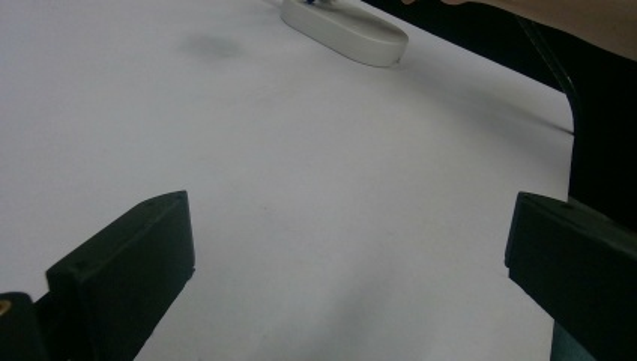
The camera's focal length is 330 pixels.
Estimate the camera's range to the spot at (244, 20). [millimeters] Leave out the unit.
396
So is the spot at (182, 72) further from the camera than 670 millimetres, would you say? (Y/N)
N
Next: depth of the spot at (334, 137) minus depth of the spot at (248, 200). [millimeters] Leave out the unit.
69
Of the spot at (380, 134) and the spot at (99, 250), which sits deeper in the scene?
spot at (380, 134)
